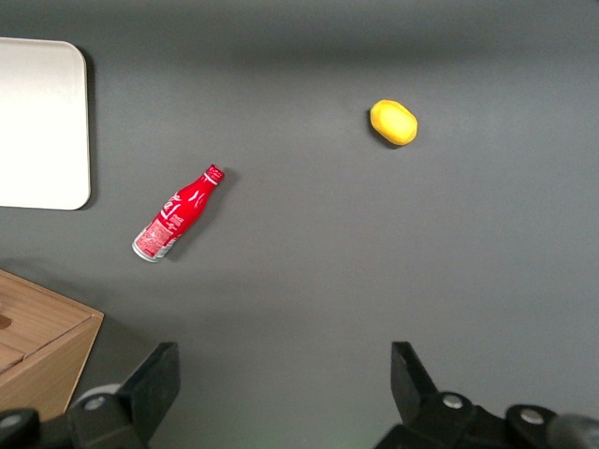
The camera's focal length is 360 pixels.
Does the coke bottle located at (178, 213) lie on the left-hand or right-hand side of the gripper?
left

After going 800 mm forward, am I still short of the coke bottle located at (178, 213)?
no

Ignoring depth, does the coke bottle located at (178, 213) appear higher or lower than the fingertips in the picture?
higher

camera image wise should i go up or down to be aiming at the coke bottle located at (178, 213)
up

